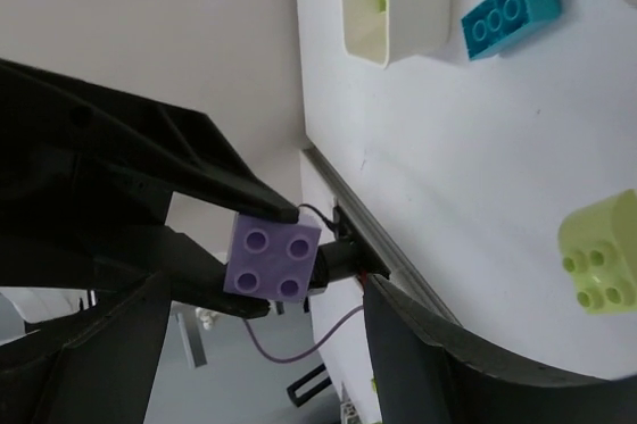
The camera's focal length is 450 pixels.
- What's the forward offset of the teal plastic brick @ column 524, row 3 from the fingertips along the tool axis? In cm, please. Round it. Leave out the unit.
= 19
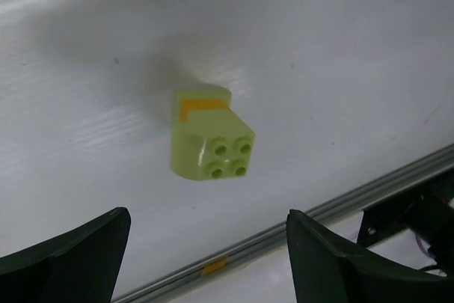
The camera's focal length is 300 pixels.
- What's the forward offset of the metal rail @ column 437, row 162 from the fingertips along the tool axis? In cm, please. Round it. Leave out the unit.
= 22
